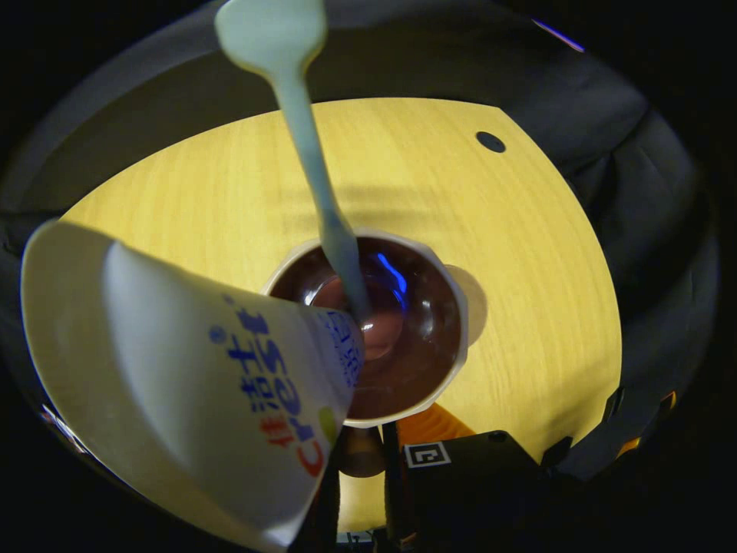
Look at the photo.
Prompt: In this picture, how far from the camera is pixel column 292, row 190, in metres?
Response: 0.257 metres or so.

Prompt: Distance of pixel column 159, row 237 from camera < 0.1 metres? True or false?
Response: False.

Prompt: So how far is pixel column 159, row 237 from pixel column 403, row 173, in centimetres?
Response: I'd say 32.7 centimetres.

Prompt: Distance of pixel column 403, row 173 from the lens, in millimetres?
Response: I'd say 261 millimetres.

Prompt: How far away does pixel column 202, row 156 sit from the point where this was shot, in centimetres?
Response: Around 26.2 centimetres.

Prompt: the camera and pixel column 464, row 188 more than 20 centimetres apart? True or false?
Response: True.

